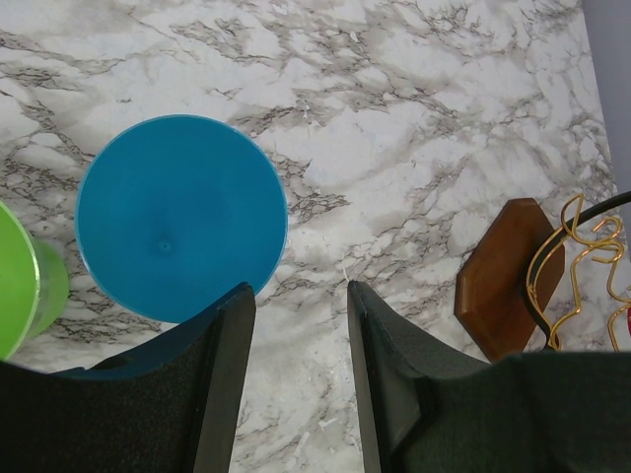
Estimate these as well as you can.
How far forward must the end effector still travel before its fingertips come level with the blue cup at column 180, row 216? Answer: About 6 cm
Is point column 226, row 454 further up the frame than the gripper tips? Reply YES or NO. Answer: NO
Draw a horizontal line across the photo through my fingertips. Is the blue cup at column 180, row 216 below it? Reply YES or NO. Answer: NO
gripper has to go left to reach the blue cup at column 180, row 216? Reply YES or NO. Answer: YES
